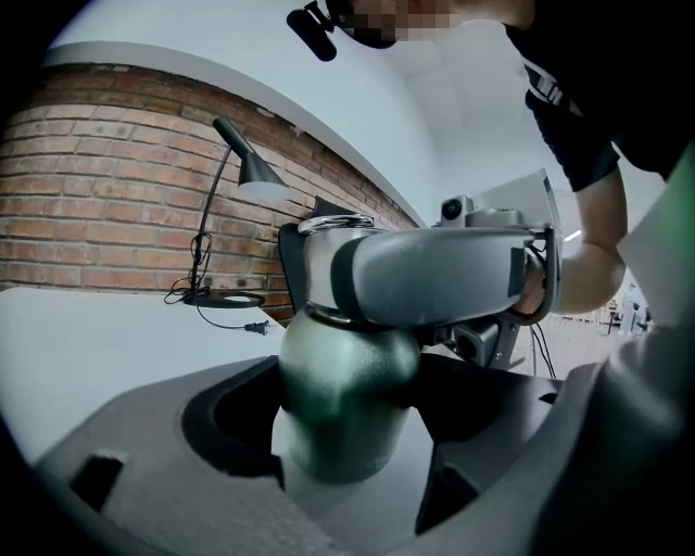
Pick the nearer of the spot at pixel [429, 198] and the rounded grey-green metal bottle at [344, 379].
The rounded grey-green metal bottle at [344, 379]
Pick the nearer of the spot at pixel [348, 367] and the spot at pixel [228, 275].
The spot at pixel [348, 367]
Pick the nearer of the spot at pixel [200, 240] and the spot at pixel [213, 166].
The spot at pixel [200, 240]
